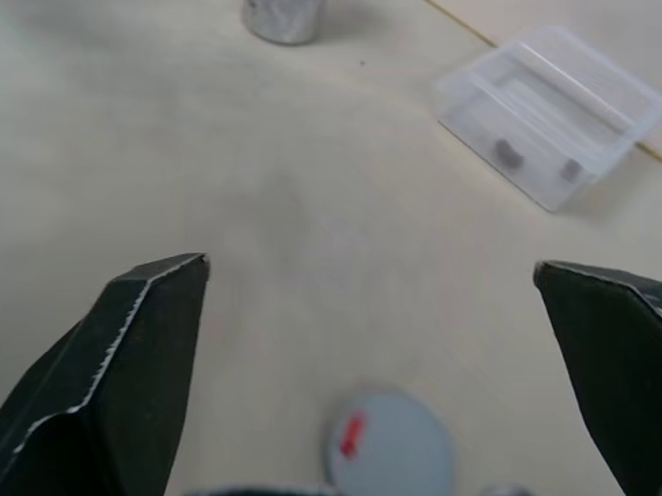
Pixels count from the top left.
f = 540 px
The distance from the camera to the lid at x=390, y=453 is 20.3 centimetres.
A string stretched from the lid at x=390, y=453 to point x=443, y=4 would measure 31.6 centimetres.
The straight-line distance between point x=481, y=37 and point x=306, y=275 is 23.9 centimetres.
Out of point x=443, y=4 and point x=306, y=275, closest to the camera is point x=306, y=275.
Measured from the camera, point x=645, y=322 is 7.2 centimetres away.
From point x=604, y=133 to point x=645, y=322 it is 30.3 centimetres.
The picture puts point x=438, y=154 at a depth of 30.1 centimetres.
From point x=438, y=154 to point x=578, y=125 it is 10.4 centimetres.
